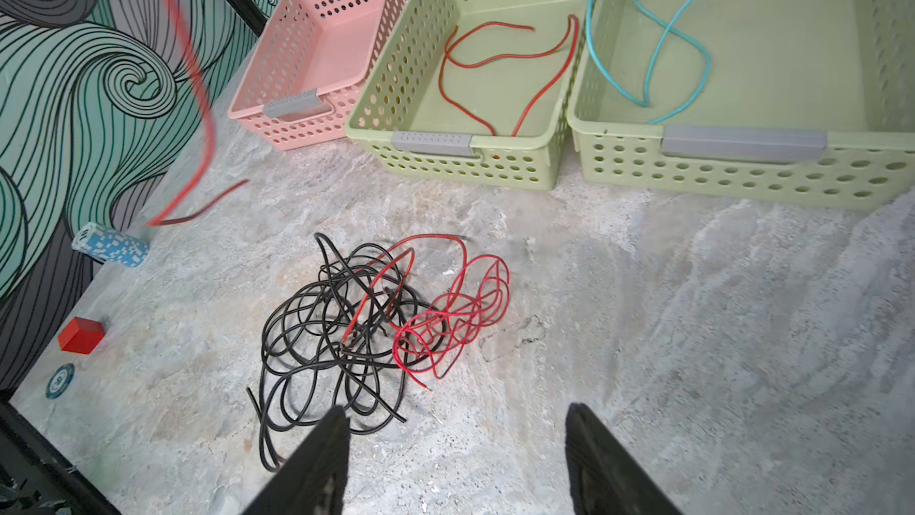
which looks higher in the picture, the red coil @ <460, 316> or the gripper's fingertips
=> the red coil @ <460, 316>
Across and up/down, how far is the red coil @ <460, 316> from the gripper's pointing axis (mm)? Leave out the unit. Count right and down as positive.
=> (8, 119)
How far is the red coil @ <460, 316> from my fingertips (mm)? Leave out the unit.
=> 216
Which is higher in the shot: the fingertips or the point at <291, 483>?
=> the fingertips
